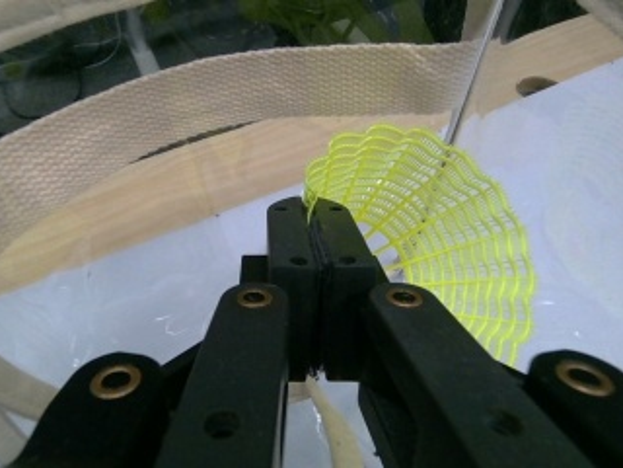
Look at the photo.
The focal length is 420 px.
what's the real distance the webbing handle @ [156, 125] to the surface at [312, 57]
[A] 37 millimeters
[B] 54 millimeters
[B]
what's the real distance the surface at [154, 24] to the surface at [594, 102]
[A] 884 millimeters
[B] 1625 millimeters
[C] 481 millimeters
[D] 262 millimeters
[B]
what's the real distance the surface at [86, 153] to the surface at [341, 65]
[A] 259 millimeters
[B] 147 millimeters
[C] 83 millimeters
[D] 457 millimeters
[C]
